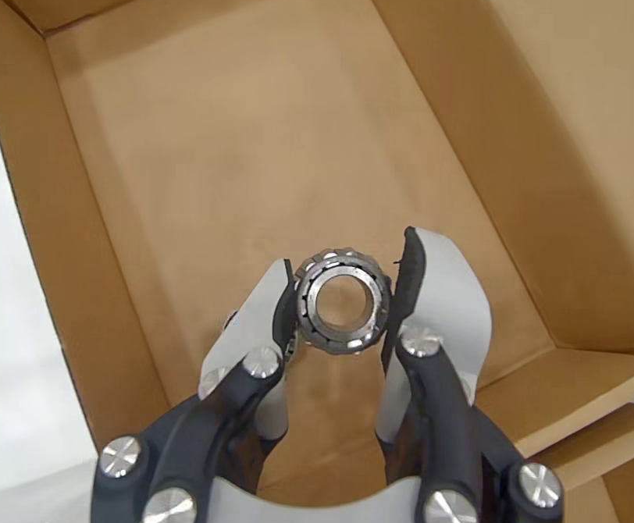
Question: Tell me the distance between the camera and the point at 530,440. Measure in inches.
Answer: 5.0

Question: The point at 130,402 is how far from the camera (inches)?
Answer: 6.4

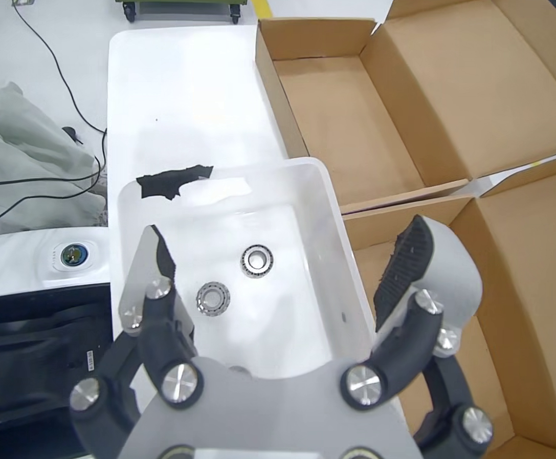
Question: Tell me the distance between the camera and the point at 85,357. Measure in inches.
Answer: 20.9

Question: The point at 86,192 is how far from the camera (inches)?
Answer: 25.7

